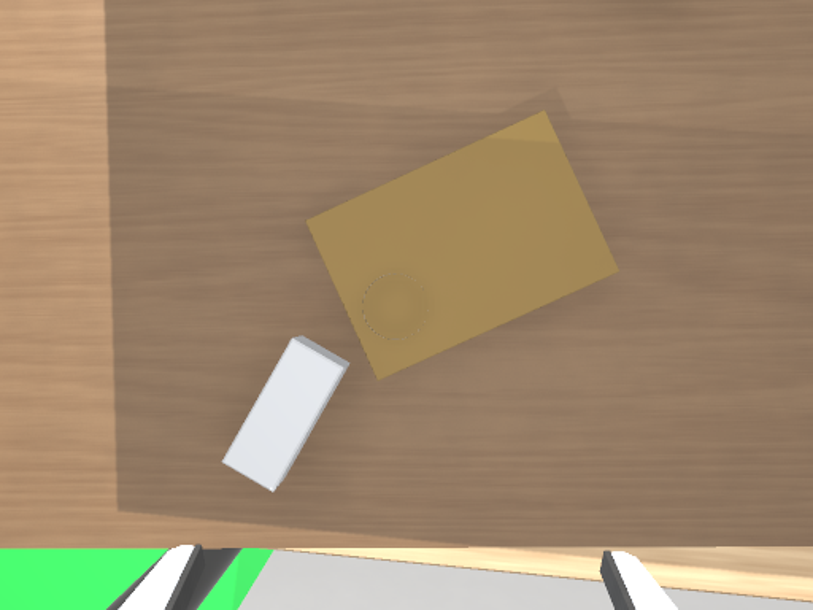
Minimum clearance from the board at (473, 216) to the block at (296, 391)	1 cm
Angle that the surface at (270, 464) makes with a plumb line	90 deg
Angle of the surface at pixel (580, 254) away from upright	90 deg
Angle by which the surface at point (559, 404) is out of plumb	90 deg
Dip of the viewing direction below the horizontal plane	88 deg
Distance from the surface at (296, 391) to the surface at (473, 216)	13 cm
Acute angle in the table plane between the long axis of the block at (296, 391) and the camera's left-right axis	60 deg
